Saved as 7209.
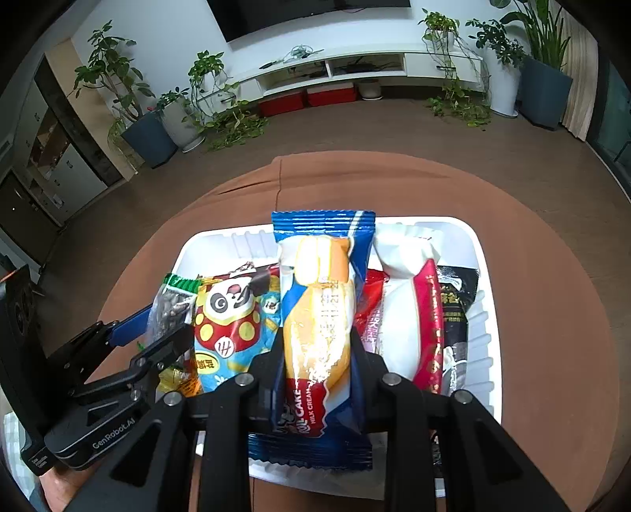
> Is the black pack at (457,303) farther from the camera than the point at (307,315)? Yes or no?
Yes.
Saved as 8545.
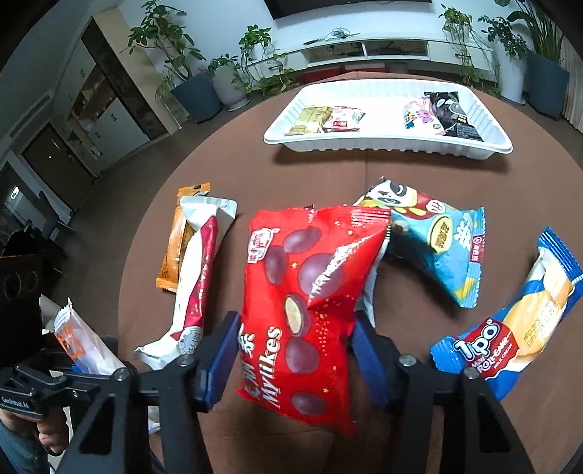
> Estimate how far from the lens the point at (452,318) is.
0.106 metres.
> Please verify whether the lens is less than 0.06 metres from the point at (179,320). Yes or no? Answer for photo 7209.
No.
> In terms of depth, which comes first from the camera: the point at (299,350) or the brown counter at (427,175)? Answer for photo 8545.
The point at (299,350).
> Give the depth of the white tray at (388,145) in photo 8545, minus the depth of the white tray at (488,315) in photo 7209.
0.067 metres.
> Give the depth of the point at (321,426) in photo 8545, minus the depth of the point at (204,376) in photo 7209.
-0.028 metres.
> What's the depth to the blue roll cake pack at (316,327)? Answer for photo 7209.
0.098 metres.
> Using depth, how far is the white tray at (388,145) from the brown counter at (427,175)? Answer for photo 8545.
0.053 metres.
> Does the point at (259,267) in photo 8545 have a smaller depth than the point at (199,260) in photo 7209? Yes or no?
Yes.
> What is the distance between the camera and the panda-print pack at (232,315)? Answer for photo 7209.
0.130 metres.
